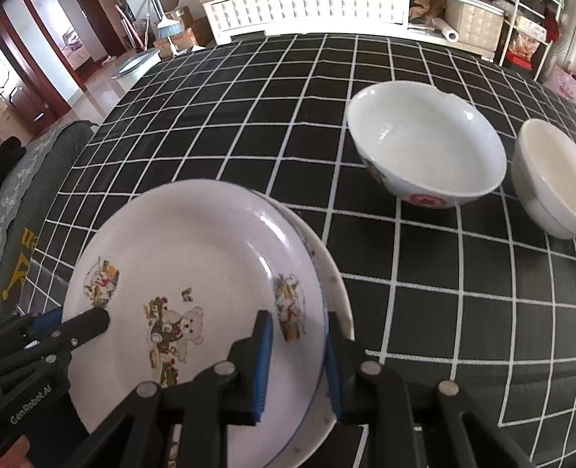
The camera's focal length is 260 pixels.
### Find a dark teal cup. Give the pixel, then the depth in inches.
Can't see any dark teal cup.

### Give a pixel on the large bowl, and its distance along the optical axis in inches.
<423, 141>, 7.0 in

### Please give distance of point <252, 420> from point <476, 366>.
Approx. 6.0 in.

